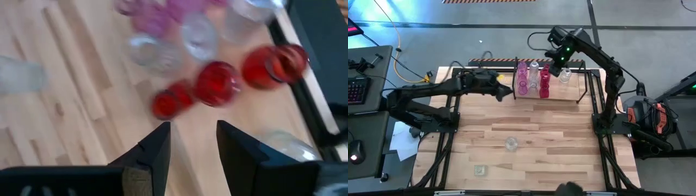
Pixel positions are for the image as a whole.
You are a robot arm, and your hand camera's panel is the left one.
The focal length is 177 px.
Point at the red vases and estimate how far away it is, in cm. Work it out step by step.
Pixel: (218, 81)
Opposite edges: (203, 102), (231, 66)
Span in the image = sqrt((231 - 203)^2 + (102 - 66)^2) = 46 px
Physical span: about 4.9 cm
Depth = focal length * physical span / span in the image = 177 * 4.9 / 46 = 18.9 cm
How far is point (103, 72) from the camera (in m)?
0.384
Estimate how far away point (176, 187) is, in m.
0.376
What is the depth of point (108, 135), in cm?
39.4
